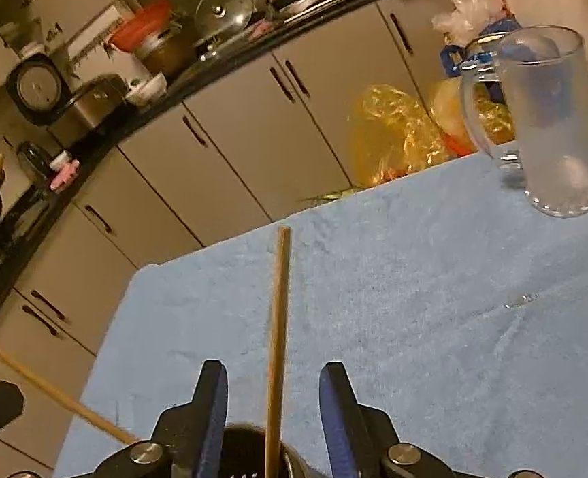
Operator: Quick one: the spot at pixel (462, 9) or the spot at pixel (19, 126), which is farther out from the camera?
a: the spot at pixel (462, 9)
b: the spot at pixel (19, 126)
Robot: b
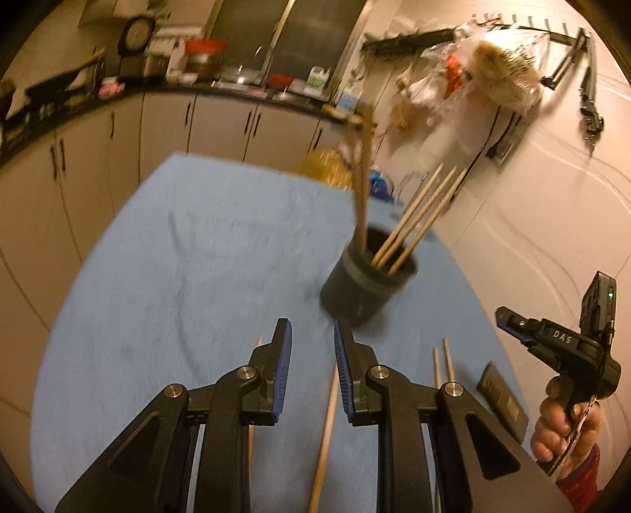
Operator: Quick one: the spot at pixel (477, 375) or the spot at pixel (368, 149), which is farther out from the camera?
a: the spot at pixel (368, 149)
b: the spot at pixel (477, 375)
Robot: b
